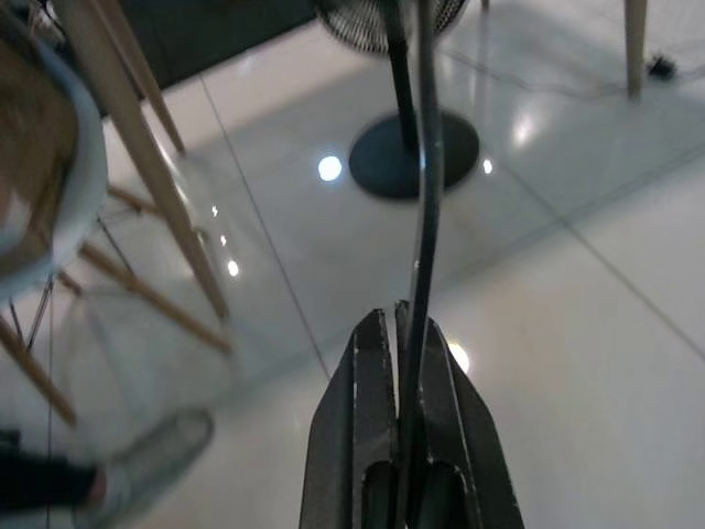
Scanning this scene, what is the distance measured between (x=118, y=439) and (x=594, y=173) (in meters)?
1.091

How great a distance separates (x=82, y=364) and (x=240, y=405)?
0.402 m

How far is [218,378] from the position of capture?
88.3cm

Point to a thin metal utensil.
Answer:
(423,164)

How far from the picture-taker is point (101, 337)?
1.008 m

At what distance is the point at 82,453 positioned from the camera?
0.850 metres

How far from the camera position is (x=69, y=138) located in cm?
63.6

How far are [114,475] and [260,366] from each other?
30.1 centimetres

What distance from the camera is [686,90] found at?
1.006 m

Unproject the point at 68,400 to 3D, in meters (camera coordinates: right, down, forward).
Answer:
(-0.593, 0.284, 0.926)

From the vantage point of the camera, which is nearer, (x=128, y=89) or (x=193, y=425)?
(x=128, y=89)

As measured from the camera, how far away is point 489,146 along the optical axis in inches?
41.91

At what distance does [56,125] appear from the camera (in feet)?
2.041

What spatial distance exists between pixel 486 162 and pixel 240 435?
0.778 m

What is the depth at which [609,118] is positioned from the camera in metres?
1.016

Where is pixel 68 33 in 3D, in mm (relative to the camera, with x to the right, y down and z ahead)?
(-363, -289, 568)

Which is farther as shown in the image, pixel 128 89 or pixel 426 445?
pixel 128 89
